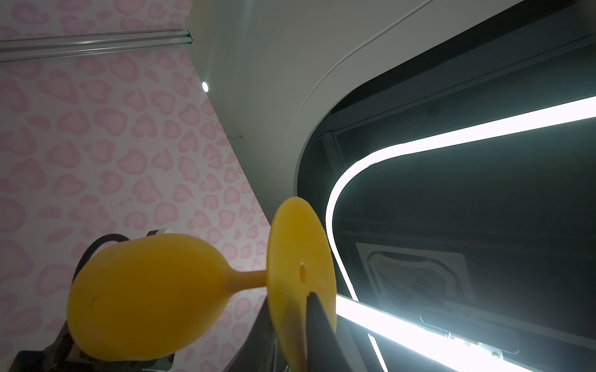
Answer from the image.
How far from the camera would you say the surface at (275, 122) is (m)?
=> 2.173 m.
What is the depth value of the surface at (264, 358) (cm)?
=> 6.0 cm.
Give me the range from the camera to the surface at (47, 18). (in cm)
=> 45.2 cm.
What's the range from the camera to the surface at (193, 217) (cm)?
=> 71.6 cm.
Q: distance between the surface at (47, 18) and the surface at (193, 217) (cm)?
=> 55.1 cm.
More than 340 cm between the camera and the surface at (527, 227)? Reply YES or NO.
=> NO.
